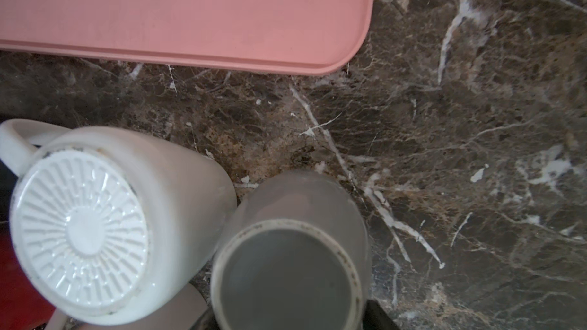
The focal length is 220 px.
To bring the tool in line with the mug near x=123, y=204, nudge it left.
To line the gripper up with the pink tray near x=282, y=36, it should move 1 cm left and 11 cm up.
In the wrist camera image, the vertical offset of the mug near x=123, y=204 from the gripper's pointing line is 4 cm up.
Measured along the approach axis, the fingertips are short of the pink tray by 13 cm.
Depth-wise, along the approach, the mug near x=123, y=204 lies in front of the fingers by 2 cm.
